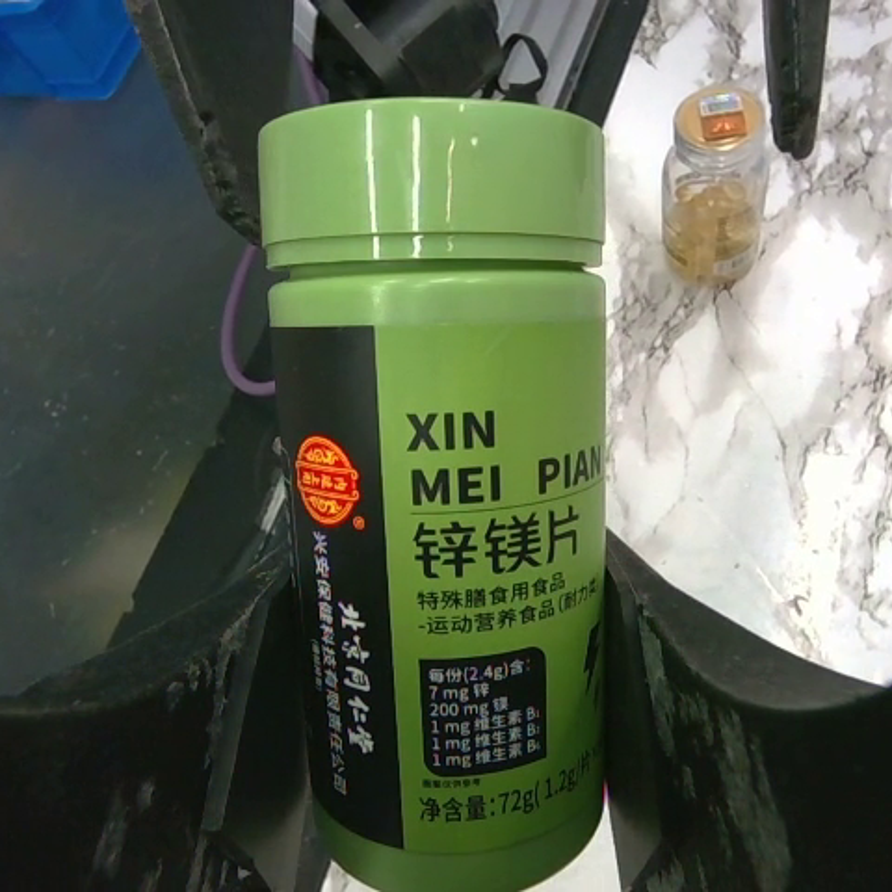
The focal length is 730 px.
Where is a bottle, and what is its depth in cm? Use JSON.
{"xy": [435, 223], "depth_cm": 8.5}
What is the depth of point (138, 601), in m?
0.391
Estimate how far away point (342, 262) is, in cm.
8.9
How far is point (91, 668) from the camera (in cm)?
8.2
